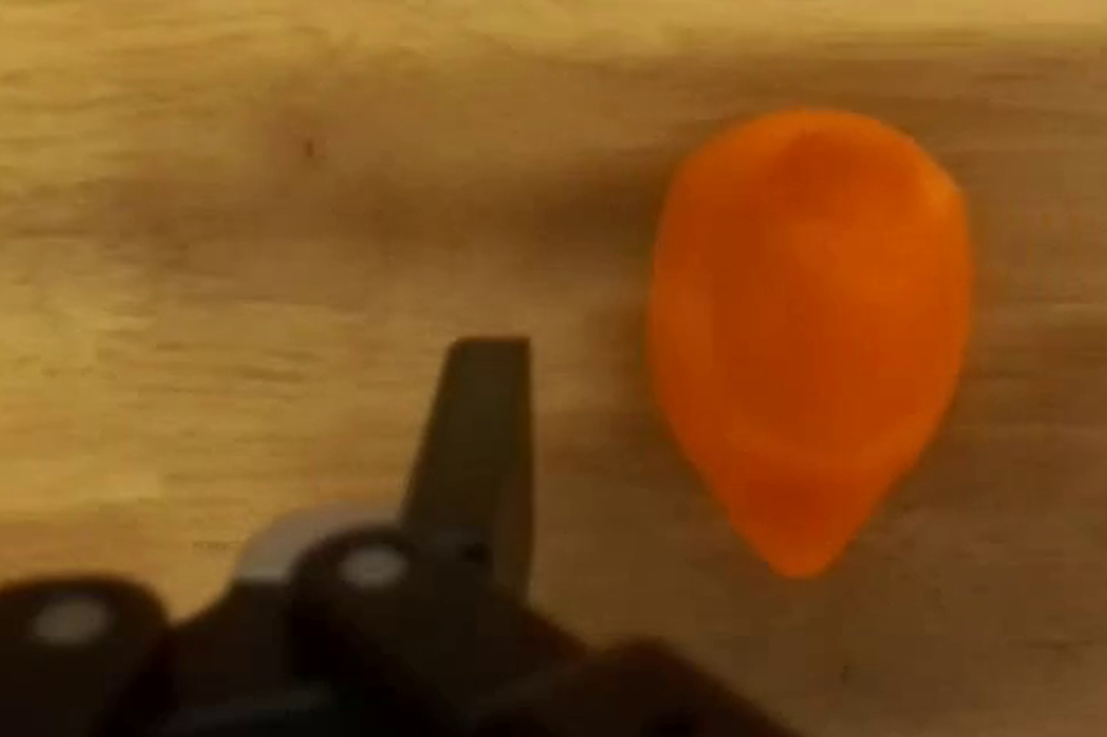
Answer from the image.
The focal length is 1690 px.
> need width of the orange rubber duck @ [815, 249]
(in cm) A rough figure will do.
4 cm
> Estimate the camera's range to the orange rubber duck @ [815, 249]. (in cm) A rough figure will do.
18 cm
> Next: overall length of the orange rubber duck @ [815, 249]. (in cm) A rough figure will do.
5 cm
